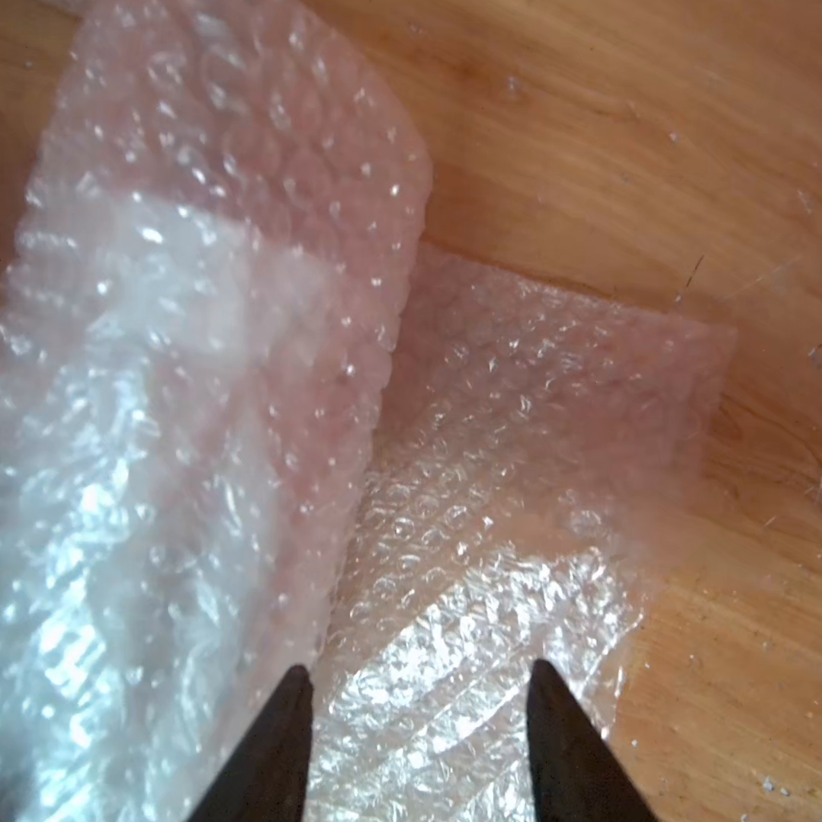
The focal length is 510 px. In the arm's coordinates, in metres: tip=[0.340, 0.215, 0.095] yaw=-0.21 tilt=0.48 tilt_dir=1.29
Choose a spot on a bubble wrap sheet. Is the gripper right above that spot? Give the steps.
Bubble wrap sheet: at (553, 393)
Where the gripper would land: (416, 563)
Offset right in the picture: about 0.046 m
Offset up in the picture: about 0.055 m
Picture right, in the arm's axes = (cos(yaw), sin(yaw)) = (cos(-0.21), sin(-0.21)) = (0.978, -0.208)
Picture up, in the arm's axes = (-sin(yaw), cos(yaw)) = (0.208, 0.978)
Move = offset right * picture right + offset up * picture up = 0.046 * (0.978, -0.208) + 0.055 * (0.208, 0.978) = (0.056, 0.044) m
New position = tip + move = (0.340, 0.215) + (0.056, 0.044) = (0.396, 0.259) m
Length of the move = sqrt(0.056^2 + 0.044^2) = 0.071 m
Lined up (within 0.02 m)? 0.071 >= 0.02, so no
